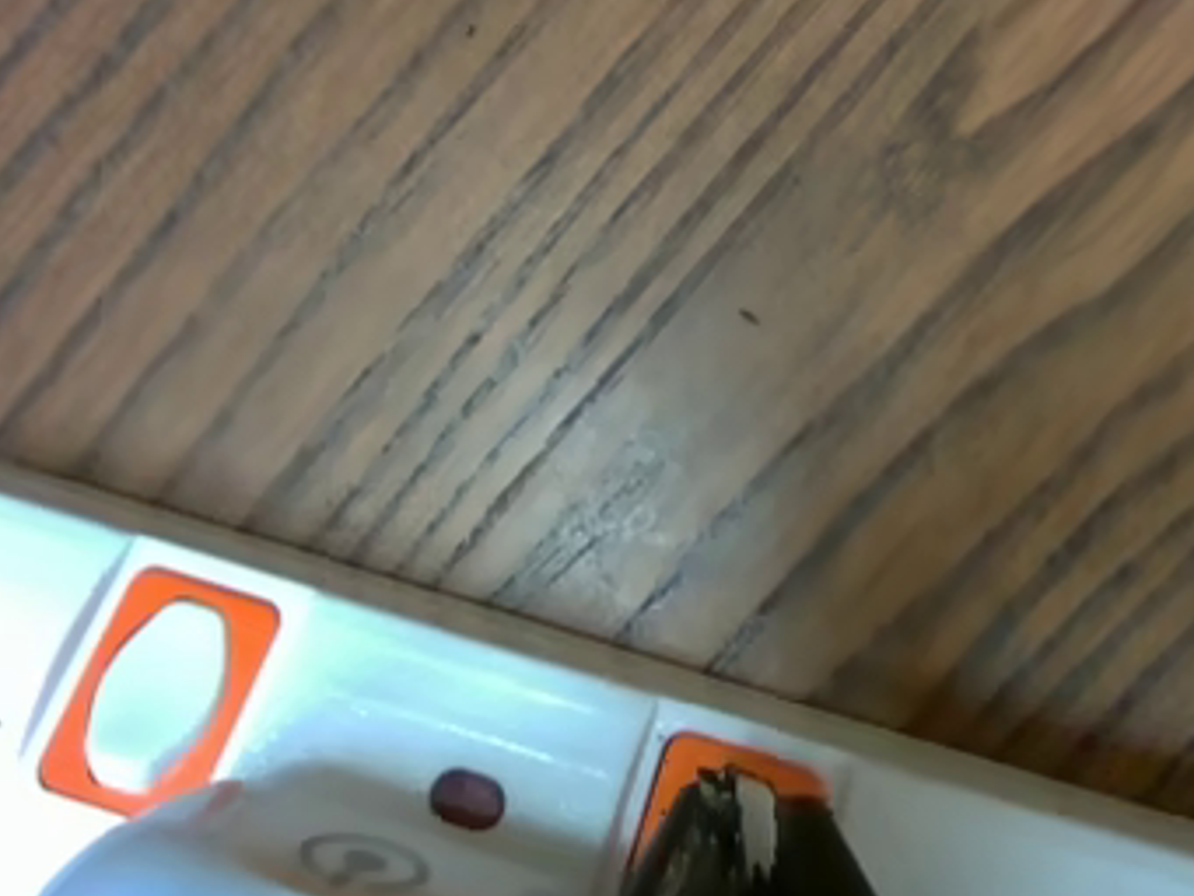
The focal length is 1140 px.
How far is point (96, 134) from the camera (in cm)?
13.5
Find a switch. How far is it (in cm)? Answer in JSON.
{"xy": [159, 694], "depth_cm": 10.5}
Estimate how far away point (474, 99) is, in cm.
13.3
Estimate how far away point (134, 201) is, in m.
0.13
